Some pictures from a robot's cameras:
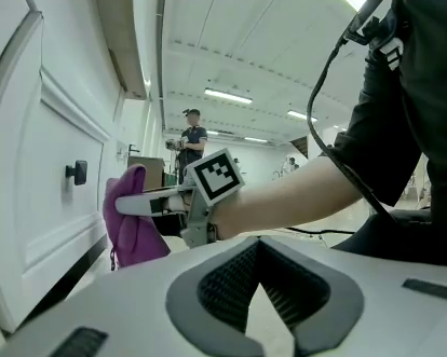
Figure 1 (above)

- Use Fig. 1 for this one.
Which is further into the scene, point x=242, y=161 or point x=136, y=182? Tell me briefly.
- I'd go with point x=242, y=161.
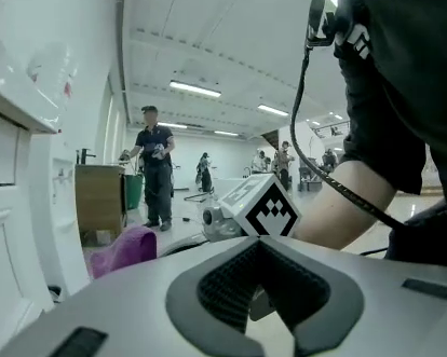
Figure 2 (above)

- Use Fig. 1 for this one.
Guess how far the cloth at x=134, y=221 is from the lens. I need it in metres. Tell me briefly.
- Its depth is about 0.24 m.
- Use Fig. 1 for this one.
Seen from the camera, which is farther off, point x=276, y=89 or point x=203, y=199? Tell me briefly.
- Point x=276, y=89 is farther.
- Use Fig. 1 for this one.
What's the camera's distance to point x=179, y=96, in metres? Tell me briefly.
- It's 4.12 m away.
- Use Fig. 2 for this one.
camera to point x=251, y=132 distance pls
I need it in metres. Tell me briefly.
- About 5.48 m from the camera.
